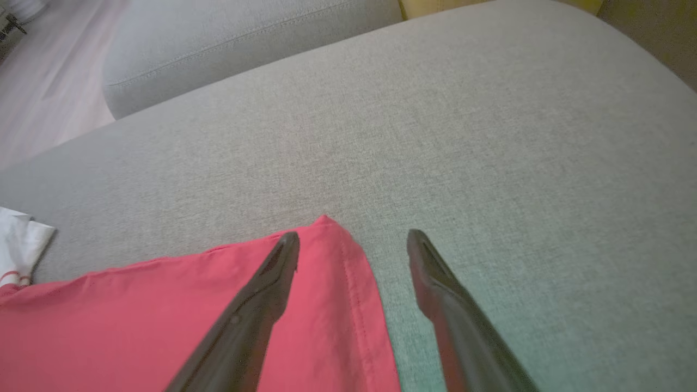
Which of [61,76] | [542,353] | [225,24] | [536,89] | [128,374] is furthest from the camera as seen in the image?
[61,76]

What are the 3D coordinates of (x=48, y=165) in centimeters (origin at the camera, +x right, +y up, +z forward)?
(-34.2, 5.9, 29.0)

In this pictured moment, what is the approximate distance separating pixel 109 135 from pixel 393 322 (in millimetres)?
358

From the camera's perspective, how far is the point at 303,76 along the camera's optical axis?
0.886ft

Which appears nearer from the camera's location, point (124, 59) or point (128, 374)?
point (128, 374)

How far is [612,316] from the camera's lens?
132 millimetres

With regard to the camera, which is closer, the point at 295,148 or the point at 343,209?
the point at 343,209

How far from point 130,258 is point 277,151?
5.30 inches

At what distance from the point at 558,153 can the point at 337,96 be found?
175 millimetres

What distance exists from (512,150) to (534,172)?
22mm

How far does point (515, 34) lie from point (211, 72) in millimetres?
436

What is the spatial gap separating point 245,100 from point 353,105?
0.376ft

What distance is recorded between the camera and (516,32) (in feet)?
0.810

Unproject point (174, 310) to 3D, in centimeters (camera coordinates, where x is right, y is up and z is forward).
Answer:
(-10.9, -5.8, 16.6)

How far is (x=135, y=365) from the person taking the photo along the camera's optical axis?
0.155 metres

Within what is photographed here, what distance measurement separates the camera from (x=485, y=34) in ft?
0.826

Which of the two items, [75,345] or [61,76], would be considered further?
[61,76]

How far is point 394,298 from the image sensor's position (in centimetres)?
15.2

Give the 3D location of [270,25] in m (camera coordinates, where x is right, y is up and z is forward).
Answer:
(-0.122, 0.301, 0.413)

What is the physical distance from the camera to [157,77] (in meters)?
0.437

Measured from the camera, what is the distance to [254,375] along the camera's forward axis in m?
0.069

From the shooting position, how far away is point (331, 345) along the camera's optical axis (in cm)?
14.3

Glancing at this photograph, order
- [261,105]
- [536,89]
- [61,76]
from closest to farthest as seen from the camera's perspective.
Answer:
[536,89]
[261,105]
[61,76]
